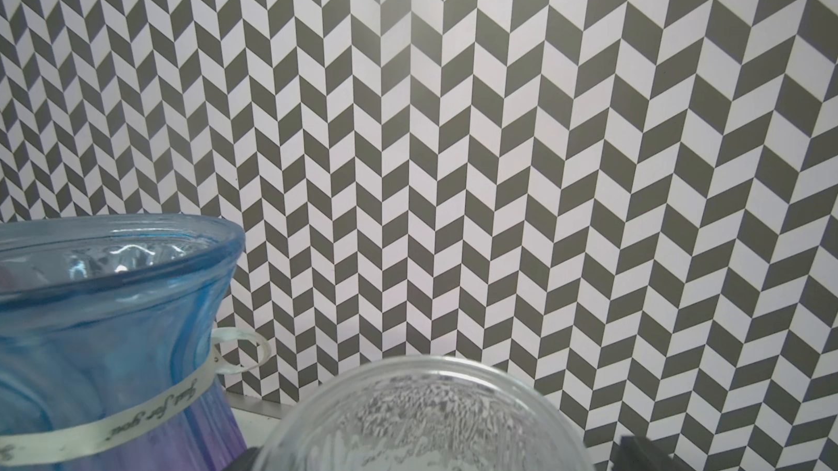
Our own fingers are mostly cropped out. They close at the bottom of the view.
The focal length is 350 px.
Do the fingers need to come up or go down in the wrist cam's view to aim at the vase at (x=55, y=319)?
up
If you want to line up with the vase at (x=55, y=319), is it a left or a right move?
left
